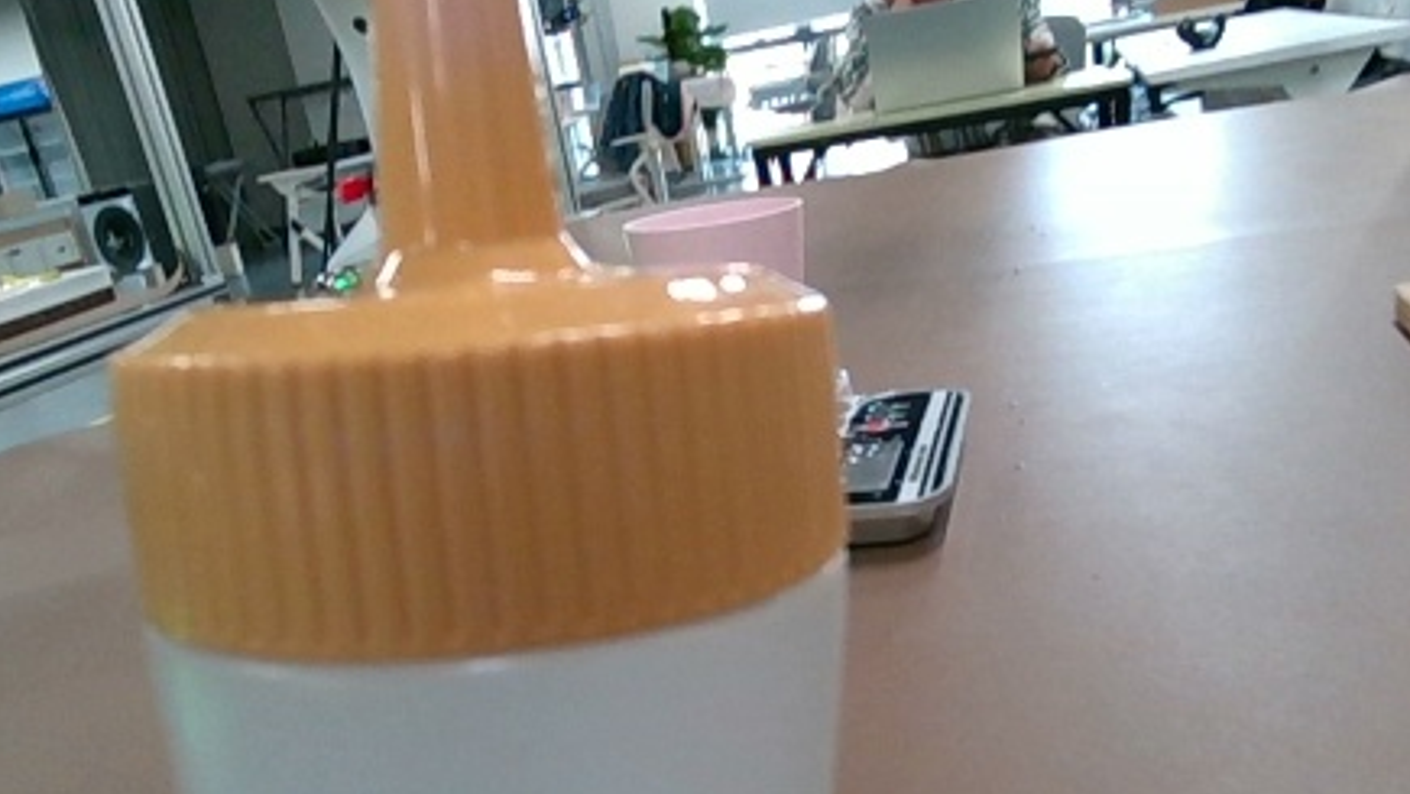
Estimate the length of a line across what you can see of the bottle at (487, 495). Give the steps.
Real size ≈ 4.6 cm
Edge pixels: (128, 495), (841, 495)
Apparent size = 841 − 128 = 713 px
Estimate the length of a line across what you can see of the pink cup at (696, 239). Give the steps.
Real size ≈ 7.1 cm
Edge pixels: (627, 239), (802, 239)
Apparent size = 802 − 627 = 175 px
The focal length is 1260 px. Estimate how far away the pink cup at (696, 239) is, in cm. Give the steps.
Depth = focal length × real size / apparent size = 1260 × 7.1 / 175 = 51.1 cm
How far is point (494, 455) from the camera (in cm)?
7.1
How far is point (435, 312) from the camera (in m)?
0.074
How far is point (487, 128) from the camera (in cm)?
8.6
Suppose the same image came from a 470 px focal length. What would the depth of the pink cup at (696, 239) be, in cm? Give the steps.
Depth = focal length × real size / apparent size = 470 × 7.1 / 175 = 19.1 cm
